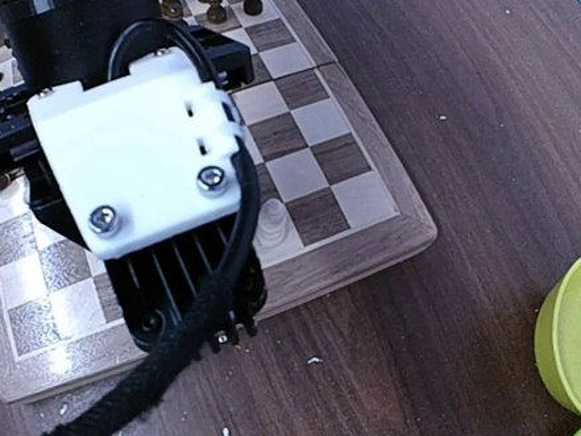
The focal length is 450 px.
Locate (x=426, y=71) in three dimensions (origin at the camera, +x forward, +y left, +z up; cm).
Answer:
(34.8, -11.4, 12.1)

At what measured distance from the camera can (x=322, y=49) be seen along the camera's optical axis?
0.32 metres

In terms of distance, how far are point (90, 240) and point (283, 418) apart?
0.644 feet

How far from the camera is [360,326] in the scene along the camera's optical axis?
10.56 inches

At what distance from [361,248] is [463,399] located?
0.389ft

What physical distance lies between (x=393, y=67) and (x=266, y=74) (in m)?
0.11

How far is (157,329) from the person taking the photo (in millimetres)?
93

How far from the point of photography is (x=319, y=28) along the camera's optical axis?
1.175ft

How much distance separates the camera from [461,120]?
1.089 ft

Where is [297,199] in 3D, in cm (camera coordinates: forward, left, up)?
(26.9, -0.4, 1.1)

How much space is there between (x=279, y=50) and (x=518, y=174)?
0.668 feet

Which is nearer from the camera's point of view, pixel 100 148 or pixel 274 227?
pixel 100 148

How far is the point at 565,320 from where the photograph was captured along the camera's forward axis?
0.27 meters

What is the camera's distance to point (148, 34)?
12.6 cm

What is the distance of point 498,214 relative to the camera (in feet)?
1.00

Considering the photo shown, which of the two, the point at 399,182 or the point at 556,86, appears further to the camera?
the point at 556,86

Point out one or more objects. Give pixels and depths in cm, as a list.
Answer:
- board (349,211): 26.9 cm

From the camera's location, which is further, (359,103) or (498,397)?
(359,103)
